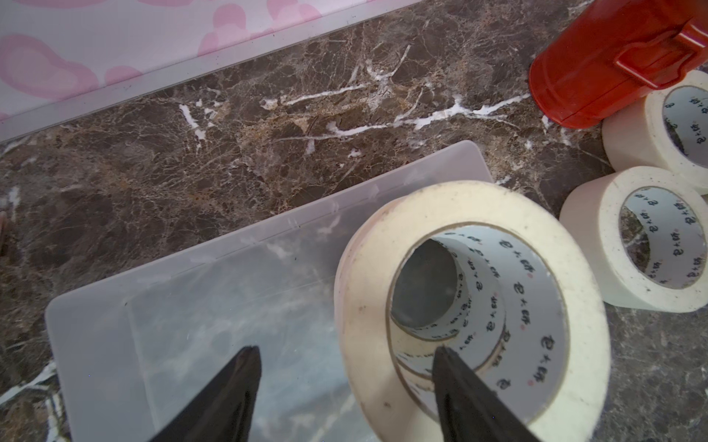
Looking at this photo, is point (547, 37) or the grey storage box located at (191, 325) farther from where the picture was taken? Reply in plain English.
The more distant is point (547, 37).
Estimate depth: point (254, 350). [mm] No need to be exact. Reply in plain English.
Maybe 93 mm.
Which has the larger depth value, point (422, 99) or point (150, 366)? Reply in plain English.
Point (422, 99), I'd say.
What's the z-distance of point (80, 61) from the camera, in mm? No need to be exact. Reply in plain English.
Point (80, 61) sits about 205 mm away.
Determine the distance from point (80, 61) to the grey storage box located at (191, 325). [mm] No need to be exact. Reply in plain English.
It comes to 224 mm.
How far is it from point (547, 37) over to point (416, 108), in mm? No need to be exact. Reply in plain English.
Approximately 181 mm.
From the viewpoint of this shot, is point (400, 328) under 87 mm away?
No.
